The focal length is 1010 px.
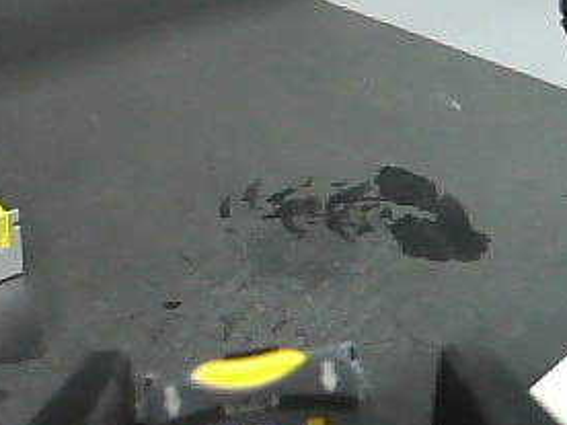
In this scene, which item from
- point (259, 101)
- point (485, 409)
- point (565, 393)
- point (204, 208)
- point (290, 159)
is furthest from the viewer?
point (259, 101)

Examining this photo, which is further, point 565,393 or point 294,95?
point 294,95

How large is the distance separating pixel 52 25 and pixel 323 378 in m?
0.729

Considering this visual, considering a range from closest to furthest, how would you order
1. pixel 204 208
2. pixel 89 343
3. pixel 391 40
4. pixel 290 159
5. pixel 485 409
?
pixel 485 409, pixel 89 343, pixel 204 208, pixel 290 159, pixel 391 40

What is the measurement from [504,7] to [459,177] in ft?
0.689

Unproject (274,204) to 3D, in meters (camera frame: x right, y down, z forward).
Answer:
(-0.006, -0.005, 0.596)

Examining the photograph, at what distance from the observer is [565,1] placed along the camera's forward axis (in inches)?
10.26

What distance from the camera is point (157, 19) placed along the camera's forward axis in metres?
0.838

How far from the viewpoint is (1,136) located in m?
0.645

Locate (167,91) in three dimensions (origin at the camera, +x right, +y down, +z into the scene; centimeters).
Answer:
(-8.3, -8.6, 71.9)

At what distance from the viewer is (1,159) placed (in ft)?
2.038

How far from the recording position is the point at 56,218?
1.862ft

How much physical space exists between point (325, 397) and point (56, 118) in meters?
0.574

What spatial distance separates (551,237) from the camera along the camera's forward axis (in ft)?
1.930

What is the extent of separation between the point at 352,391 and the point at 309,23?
29.38 inches

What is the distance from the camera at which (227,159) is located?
640 mm

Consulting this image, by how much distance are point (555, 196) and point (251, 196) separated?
189 millimetres

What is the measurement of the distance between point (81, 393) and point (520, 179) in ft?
1.827

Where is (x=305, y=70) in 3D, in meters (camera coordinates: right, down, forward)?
(0.016, -0.108, 0.767)

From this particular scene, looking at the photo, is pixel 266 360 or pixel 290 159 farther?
pixel 290 159

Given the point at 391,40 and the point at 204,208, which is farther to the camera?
the point at 391,40

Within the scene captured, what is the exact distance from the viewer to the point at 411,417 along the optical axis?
17.76 inches

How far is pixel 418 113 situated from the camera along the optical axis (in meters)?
0.715
